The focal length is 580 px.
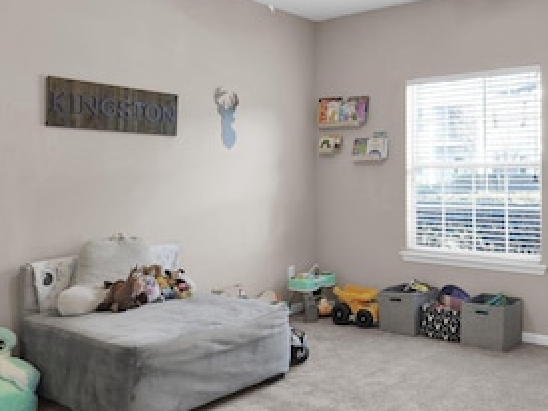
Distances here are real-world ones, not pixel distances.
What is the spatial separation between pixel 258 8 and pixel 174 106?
1.23m

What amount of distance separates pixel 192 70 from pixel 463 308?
269 cm

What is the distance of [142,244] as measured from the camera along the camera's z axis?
4035 millimetres

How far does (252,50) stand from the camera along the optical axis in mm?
4884

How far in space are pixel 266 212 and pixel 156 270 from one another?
4.46ft

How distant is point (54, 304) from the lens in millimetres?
3730

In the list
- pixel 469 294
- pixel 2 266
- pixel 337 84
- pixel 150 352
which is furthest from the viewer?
pixel 337 84

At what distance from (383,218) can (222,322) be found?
6.75 feet

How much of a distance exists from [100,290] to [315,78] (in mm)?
2810

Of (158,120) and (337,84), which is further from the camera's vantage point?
(337,84)

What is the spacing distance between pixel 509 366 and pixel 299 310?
209 centimetres

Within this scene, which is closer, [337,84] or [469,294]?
[469,294]

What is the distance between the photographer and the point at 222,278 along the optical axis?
4.75m

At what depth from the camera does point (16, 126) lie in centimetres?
368

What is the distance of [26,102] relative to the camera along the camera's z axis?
3.71m

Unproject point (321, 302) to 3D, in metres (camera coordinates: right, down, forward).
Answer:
(0.45, 0.84, 5.14)

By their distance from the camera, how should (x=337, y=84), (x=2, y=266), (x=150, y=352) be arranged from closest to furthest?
1. (x=150, y=352)
2. (x=2, y=266)
3. (x=337, y=84)

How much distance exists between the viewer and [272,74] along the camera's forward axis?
199 inches

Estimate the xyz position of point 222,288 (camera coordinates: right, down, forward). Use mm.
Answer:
(-364, 639, 4742)

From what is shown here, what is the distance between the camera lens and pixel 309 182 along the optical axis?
18.0 feet

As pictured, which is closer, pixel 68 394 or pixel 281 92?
pixel 68 394

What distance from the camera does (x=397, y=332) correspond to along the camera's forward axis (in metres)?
4.56

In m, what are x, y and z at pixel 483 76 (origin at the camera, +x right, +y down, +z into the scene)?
(1.65, -1.01, 4.29)
